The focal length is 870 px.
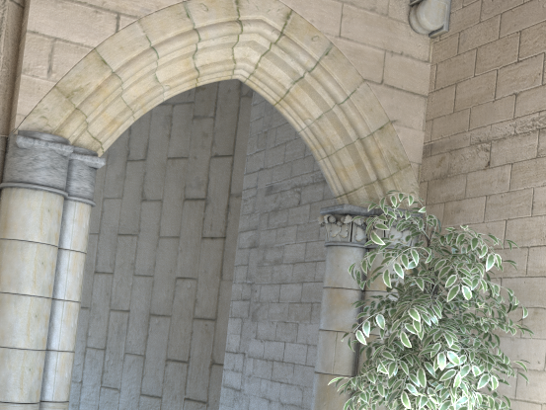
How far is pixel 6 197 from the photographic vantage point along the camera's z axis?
3873 millimetres

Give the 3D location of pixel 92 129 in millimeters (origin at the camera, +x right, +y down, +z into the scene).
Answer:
(-849, -349, 4202)

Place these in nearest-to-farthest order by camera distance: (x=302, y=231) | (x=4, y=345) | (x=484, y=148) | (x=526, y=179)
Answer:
(x=4, y=345) < (x=526, y=179) < (x=484, y=148) < (x=302, y=231)

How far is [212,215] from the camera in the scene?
7.23 meters

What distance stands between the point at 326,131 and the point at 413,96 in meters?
0.52

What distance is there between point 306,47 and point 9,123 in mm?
1518

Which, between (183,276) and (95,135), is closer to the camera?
(95,135)

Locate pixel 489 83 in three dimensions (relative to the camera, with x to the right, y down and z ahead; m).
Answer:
(1.07, -0.60, 4.37)

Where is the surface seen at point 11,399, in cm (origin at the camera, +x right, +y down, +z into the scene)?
(-112, 83, 371)

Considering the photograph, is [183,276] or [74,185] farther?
[183,276]

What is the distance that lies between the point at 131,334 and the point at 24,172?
3.88 m

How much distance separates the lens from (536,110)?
4.01 meters

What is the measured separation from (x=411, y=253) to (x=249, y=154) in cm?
386

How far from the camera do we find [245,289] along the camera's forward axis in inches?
265

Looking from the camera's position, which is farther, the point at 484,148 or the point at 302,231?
the point at 302,231

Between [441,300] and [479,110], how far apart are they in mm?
1385

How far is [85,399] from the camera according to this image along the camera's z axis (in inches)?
304

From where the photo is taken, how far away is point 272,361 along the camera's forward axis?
6.09m

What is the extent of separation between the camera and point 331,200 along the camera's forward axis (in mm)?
5678

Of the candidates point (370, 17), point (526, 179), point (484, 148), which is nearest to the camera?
point (526, 179)

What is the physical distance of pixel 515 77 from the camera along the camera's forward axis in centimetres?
419

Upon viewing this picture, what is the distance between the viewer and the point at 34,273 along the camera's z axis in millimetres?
3808

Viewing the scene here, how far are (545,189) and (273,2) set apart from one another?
5.43ft
